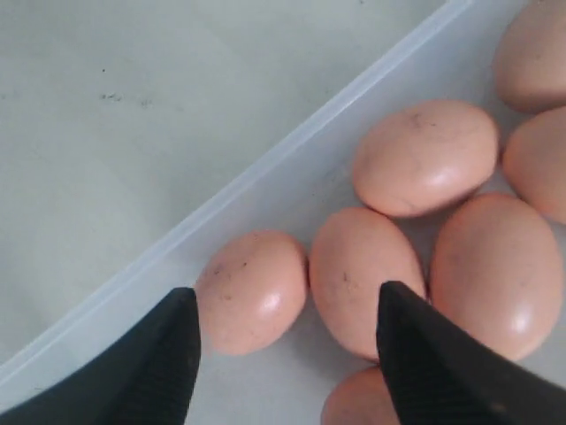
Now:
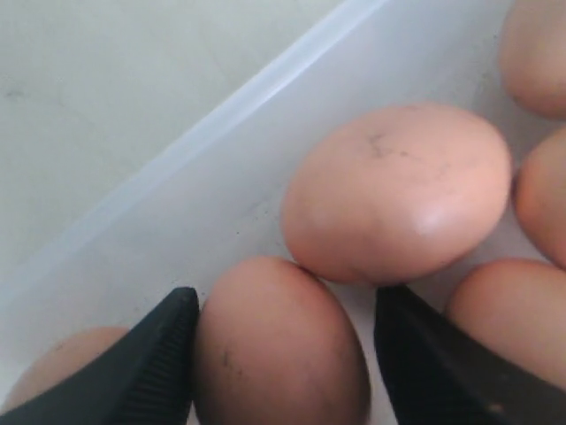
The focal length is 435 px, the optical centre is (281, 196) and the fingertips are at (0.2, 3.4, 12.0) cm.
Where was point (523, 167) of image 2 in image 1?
[507, 143]
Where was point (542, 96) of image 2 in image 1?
[517, 98]
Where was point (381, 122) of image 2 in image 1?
[418, 108]
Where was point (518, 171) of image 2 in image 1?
[504, 145]
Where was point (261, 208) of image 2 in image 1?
[330, 176]
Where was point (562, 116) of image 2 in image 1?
[532, 111]
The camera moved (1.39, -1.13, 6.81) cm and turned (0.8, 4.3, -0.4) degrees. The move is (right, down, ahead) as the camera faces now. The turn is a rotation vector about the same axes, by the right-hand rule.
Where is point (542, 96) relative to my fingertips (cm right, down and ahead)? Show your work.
In image 1: (517, 98)
Lens distortion: small
With the camera's turn undone = (517, 98) rotated by (-0.8, -4.3, 0.4) degrees = (476, 109)
Disparity in x = 476 − 542 = -66 px
Pixels from centre = 476 − 281 = 195 px
Depth = (focal length × move right − pixels from centre × move ahead) / disparity = (435 × 1.39 − 195 × 6.81) / (-66) = (604.65 − 1327.95) / (-66) = -723.3 / (-66) = 11.0 cm
Right of the camera = (x − centre x) × depth / focal length = (542 − 281) × 11.0 / 435 = 6.6 cm
Down from the camera = (y − centre y) × depth / focal length = (96 − 196) × 11.0 / 435 = -2.5 cm
Offset = (right, down, depth) − fingertips = (6.6, -2.5, 11.0) − (0.2, 3.4, 12.0) = (6.4, -5.9, -1.0) cm
Between the fingers? no
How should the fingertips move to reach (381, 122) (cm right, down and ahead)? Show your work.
In image 1: (418, 108)
Lens distortion: small
With the camera's turn undone = (418, 108) rotated by (-0.8, -4.3, 0.4) degrees = (383, 117)
Disparity in y = 117 − 122 = -5 px, too small to triangulate
Depth ≈ 10.0 cm
Right of the camera = (x − centre x) × depth / focal length = (381 − 281) × 10.0 / 435 = 2.3 cm
Down from the camera = (y − centre y) × depth / focal length = (122 − 196) × 10.0 / 435 = -1.7 cm
Offset = (right, down, depth) − fingertips = (2.3, -1.7, 10.0) − (0.2, 3.4, 12.0) = (2.1, -5.1, -2.0) cm
Between the fingers? no
